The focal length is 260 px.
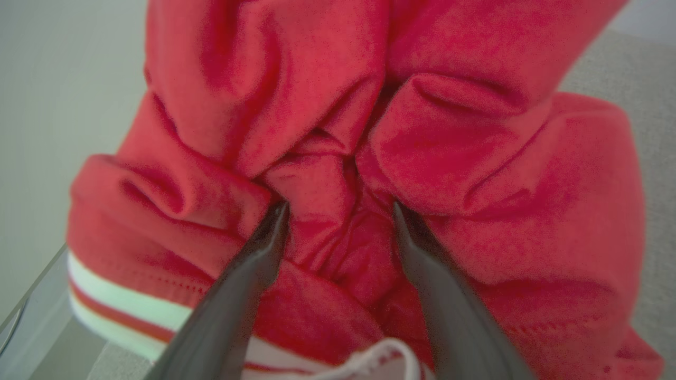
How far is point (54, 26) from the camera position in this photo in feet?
1.239

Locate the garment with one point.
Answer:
(475,159)

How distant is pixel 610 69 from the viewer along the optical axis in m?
0.174

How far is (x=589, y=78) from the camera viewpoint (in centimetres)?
17.2
